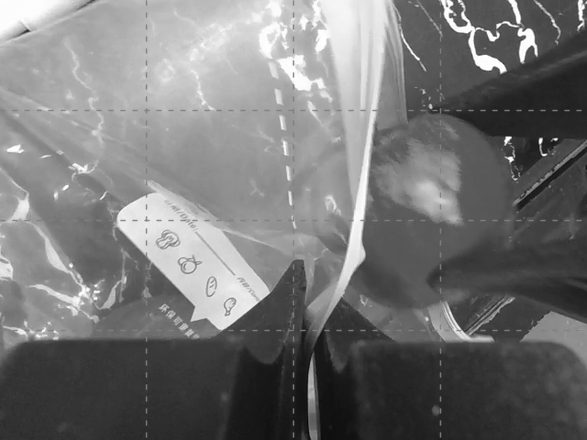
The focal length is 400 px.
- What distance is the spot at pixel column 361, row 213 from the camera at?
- 12.1 cm from the camera.
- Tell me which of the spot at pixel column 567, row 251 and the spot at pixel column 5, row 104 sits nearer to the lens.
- The spot at pixel column 567, row 251, by the look of it.
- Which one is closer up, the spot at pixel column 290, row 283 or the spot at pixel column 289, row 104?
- The spot at pixel column 290, row 283 is closer to the camera.
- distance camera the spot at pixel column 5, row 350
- I'd estimate 25.0 cm.
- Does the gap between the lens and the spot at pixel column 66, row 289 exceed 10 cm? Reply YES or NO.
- YES
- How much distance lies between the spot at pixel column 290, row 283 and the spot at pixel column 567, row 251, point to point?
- My estimate is 7.6 cm.
